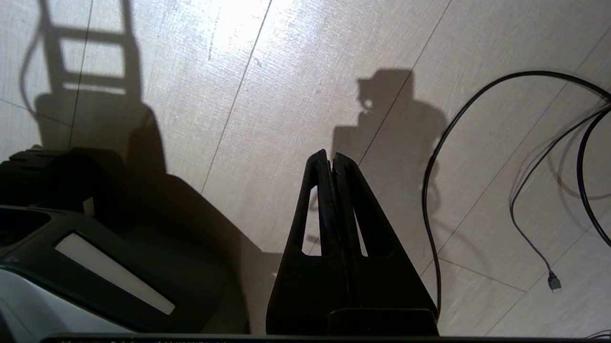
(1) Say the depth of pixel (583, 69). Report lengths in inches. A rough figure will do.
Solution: 16 inches
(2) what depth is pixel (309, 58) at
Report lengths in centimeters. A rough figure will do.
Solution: 40 centimeters
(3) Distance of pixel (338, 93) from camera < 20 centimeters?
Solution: No
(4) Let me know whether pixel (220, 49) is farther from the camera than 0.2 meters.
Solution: Yes
